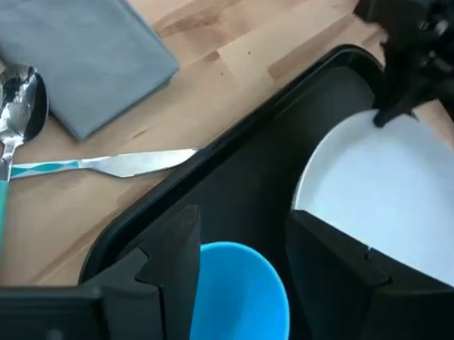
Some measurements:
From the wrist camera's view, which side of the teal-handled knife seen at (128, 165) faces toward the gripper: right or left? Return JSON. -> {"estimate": "right"}
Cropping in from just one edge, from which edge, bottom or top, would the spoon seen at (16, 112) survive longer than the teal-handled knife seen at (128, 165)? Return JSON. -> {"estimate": "bottom"}
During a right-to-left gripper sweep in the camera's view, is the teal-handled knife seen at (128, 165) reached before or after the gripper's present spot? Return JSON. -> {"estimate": "after"}
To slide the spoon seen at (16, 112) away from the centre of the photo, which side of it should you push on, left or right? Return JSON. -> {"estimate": "right"}
